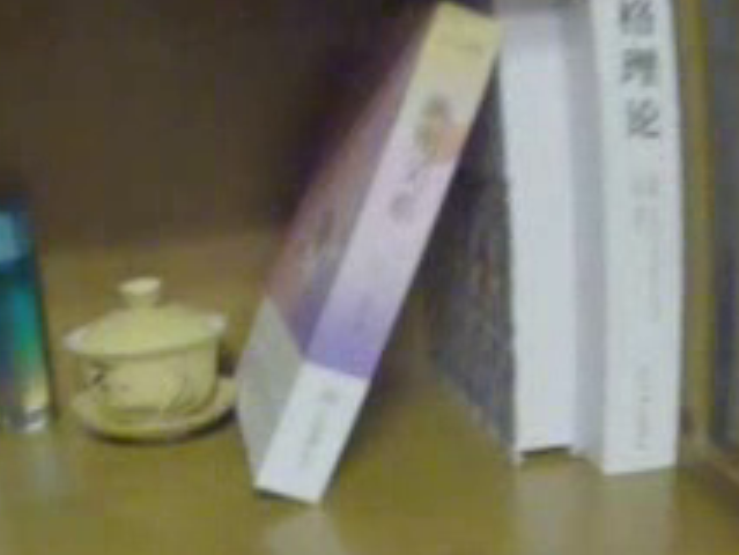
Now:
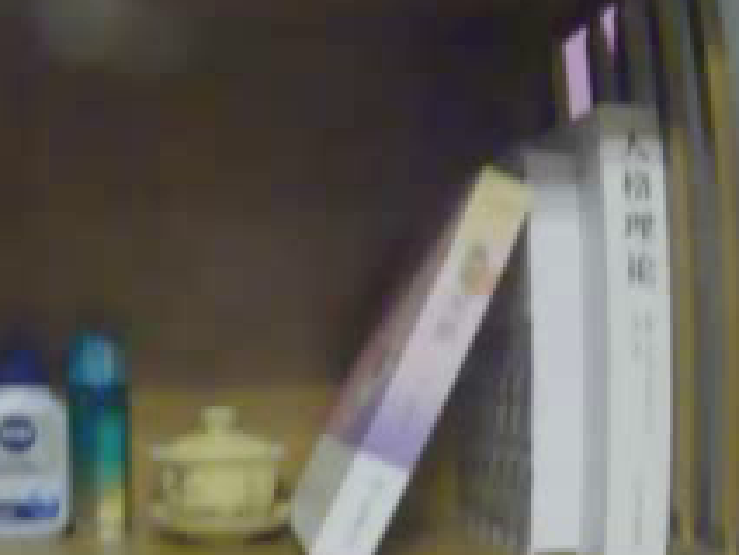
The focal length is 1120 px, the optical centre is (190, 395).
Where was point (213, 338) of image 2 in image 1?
[129, 183]
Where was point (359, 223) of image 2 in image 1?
[292, 40]
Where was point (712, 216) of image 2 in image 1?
[734, 55]
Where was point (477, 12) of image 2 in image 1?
out of view
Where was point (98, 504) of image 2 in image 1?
[19, 394]
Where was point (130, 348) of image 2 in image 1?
[32, 213]
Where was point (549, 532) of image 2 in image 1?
[538, 425]
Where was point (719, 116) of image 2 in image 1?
out of view
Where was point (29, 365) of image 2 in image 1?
out of view
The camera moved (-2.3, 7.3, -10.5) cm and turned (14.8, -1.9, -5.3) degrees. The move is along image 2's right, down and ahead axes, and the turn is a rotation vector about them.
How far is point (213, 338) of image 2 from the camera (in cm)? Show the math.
In image 1: (129, 183)
Lens distortion: too large to triangulate
Estimated depth ≈ 72.2 cm
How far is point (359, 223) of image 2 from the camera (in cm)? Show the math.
In image 1: (292, 40)
Lens distortion: too large to triangulate
Estimated depth ≈ 72.2 cm
